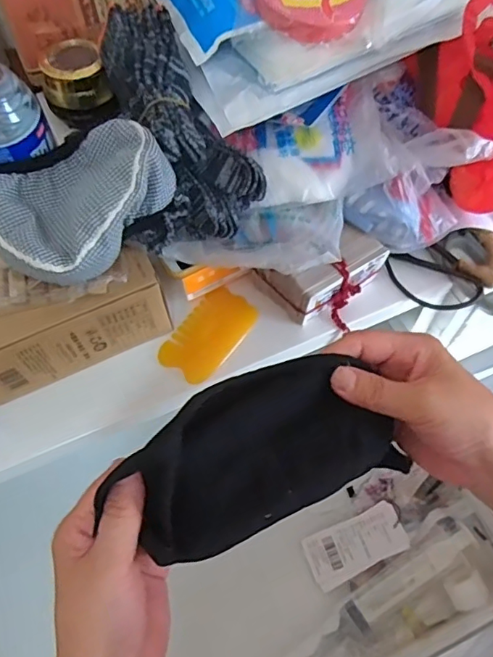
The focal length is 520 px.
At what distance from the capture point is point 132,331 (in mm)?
436

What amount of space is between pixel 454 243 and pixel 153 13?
12.98 inches

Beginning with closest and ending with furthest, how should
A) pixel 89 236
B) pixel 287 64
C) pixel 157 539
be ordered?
pixel 157 539
pixel 89 236
pixel 287 64

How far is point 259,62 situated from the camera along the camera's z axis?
14.82 inches

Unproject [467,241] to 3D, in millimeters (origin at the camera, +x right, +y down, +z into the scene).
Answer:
(212, -83, 502)

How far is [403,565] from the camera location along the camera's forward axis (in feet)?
1.594

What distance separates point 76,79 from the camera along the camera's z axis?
17.27 inches

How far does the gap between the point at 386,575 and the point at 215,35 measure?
1.563 feet

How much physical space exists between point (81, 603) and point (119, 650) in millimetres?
30

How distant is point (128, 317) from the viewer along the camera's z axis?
16.54 inches

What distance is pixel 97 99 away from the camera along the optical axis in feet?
1.474

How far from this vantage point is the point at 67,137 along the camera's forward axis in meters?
0.461

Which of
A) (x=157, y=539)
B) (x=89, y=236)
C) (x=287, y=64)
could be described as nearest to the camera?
(x=157, y=539)

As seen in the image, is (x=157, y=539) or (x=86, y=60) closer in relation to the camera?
(x=157, y=539)

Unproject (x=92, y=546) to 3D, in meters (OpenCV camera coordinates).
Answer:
(-0.082, 0.116, 0.278)

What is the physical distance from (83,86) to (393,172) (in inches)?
10.53

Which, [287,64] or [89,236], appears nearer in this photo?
[89,236]

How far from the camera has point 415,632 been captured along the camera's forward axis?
18.97 inches

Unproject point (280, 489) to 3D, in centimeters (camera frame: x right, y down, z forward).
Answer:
(1.9, 9.1, 29.5)

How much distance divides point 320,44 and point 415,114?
0.309ft

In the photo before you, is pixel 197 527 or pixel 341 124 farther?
pixel 341 124

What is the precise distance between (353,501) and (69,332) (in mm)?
332

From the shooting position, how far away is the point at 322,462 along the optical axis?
1.004 ft
